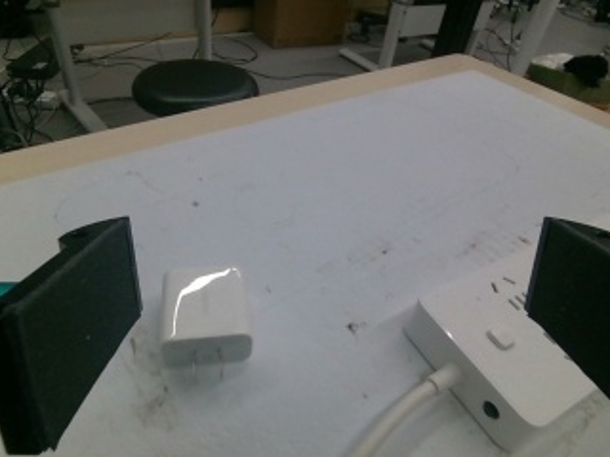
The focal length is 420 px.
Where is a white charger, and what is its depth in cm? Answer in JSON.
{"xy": [206, 322], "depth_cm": 21.4}
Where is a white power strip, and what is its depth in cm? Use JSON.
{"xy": [471, 328], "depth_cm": 22.7}
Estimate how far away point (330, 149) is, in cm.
41.1
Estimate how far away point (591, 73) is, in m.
1.857
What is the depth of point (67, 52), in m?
1.453
